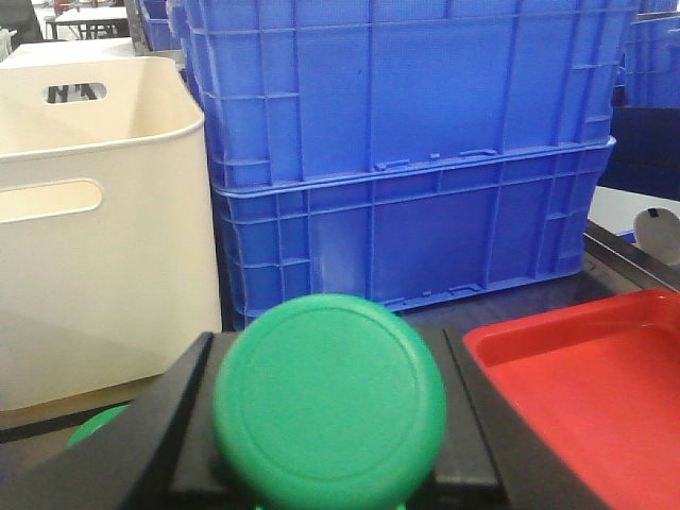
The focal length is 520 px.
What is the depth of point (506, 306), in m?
0.569
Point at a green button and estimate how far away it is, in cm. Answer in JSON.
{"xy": [329, 408], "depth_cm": 7.7}
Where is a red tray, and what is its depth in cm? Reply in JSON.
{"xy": [589, 372], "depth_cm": 47.6}
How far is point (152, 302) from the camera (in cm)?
44.0
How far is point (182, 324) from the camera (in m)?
0.464
